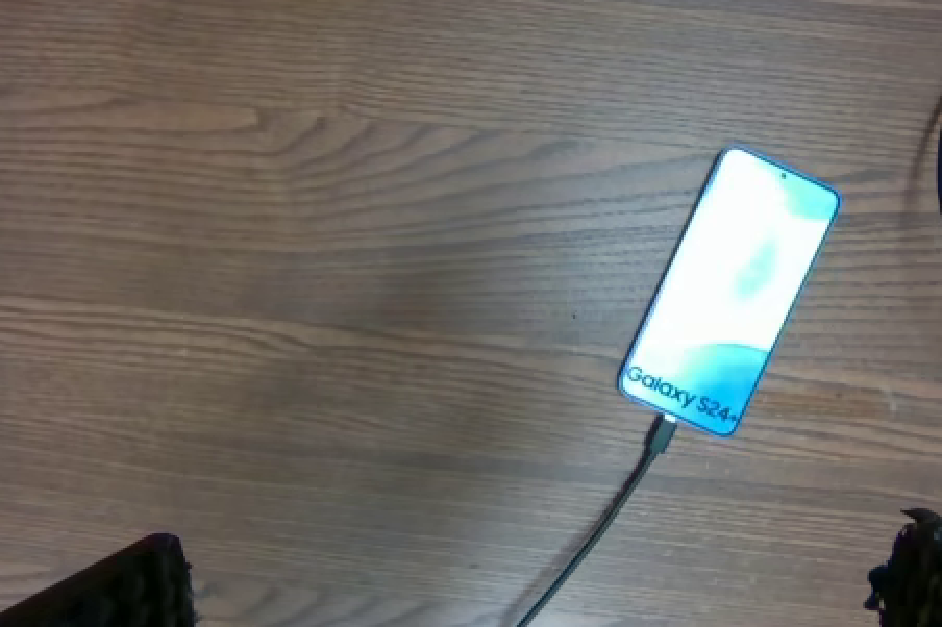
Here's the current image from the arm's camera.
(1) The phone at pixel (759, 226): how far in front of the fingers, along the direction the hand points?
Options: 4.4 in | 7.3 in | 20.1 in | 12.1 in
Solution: 12.1 in
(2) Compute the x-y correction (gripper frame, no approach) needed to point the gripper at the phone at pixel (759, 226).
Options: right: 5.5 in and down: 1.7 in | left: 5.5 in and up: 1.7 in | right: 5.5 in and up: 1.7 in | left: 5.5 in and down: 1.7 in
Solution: right: 5.5 in and down: 1.7 in
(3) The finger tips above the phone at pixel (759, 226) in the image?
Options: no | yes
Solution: no
